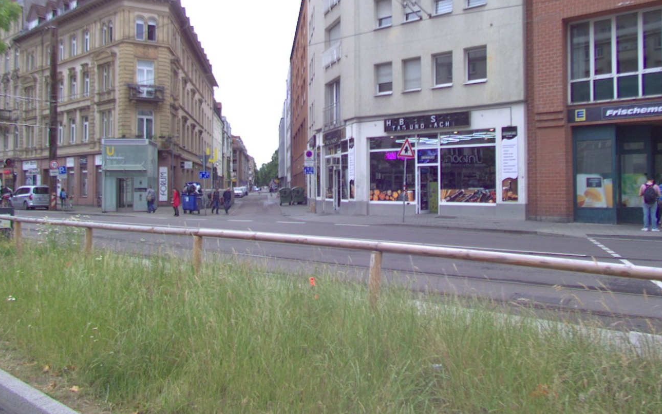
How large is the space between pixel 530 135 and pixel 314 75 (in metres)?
16.1

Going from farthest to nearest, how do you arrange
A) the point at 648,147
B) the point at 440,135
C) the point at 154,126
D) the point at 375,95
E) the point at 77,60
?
the point at 77,60
the point at 154,126
the point at 375,95
the point at 440,135
the point at 648,147

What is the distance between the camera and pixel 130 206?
1361 inches

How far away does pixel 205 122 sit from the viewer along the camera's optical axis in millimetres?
63860

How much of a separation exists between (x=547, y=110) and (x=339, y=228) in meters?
8.72

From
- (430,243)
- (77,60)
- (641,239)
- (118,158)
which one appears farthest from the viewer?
(77,60)

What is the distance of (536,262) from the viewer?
33.5 ft

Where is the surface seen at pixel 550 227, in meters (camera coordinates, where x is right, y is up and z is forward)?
(7.49, -0.67, 17.81)

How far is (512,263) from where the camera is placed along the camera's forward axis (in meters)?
10.0

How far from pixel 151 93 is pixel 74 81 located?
10.4 metres

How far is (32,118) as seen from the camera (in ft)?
151

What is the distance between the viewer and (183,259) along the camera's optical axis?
10.7 metres

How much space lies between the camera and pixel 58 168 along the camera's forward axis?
35484 millimetres

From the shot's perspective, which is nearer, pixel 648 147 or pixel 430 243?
pixel 430 243

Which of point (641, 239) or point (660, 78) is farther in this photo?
point (660, 78)

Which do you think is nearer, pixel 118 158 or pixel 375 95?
pixel 375 95

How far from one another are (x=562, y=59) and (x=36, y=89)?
4500 cm

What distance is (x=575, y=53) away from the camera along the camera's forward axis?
1912cm

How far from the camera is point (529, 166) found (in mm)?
19653

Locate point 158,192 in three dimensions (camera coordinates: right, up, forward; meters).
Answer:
(-12.96, 1.05, 38.11)

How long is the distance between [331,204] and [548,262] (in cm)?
1766

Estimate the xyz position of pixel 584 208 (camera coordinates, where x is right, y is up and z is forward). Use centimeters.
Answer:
(922, -2, 1899)

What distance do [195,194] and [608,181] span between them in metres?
22.0
